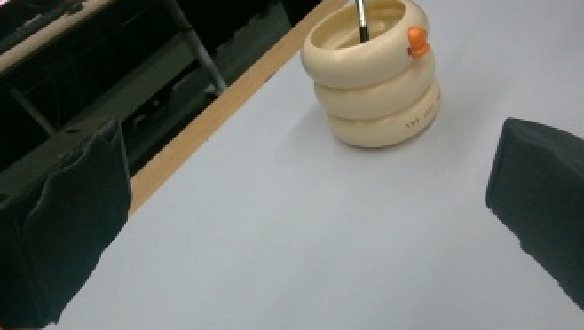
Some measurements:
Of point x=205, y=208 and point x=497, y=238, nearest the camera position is point x=497, y=238.
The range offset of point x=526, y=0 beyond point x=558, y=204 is 13.6 in.
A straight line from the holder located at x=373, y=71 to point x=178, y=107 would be 79.0 in long.
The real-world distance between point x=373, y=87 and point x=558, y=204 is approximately 9.1 in.
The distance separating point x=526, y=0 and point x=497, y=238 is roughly 12.3 in.
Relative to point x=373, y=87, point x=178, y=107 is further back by 72.8 in.
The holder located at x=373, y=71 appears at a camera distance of 11.1 in.
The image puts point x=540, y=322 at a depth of 8.2 in.
